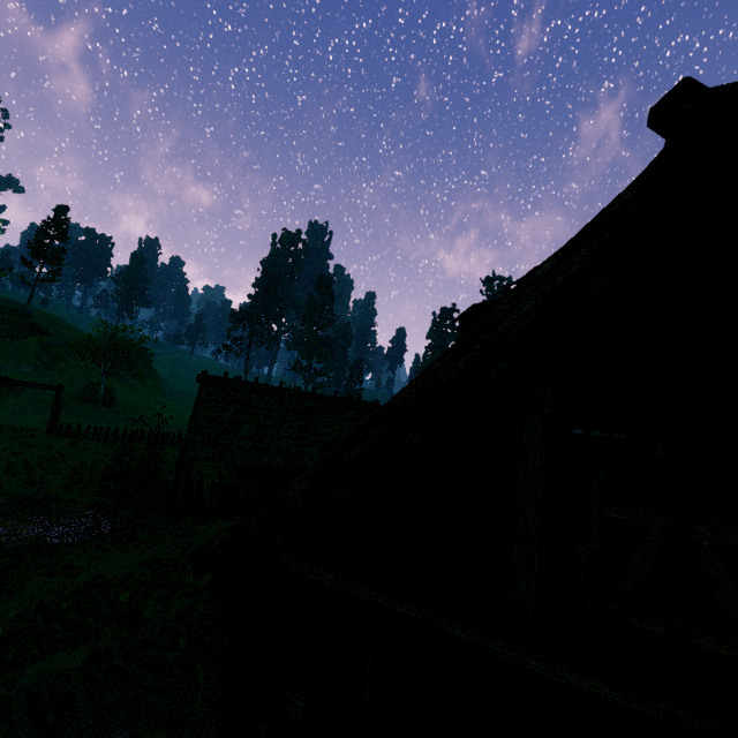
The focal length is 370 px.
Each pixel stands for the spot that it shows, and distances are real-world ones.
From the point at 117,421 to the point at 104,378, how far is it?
6.46 metres

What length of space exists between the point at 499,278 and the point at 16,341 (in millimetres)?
76979

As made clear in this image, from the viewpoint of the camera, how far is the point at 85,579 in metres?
10.5

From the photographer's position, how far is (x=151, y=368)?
65000mm

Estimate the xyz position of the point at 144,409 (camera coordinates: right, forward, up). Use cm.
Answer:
(-2984, 4909, -545)

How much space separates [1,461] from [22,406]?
20.6 m

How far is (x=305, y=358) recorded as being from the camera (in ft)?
253

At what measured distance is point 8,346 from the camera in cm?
4691

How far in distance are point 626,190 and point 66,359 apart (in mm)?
65681

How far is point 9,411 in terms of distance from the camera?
34750 mm

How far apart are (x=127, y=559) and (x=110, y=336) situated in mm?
36702

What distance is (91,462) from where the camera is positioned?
25750 mm

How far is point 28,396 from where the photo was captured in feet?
131

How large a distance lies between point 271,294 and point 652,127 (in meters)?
75.5

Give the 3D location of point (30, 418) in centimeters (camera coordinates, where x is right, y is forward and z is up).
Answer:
(-3061, 3338, -443)

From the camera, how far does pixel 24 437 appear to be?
2523 centimetres

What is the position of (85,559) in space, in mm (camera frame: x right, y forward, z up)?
(-9350, 12188, -6303)

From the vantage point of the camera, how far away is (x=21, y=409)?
118ft
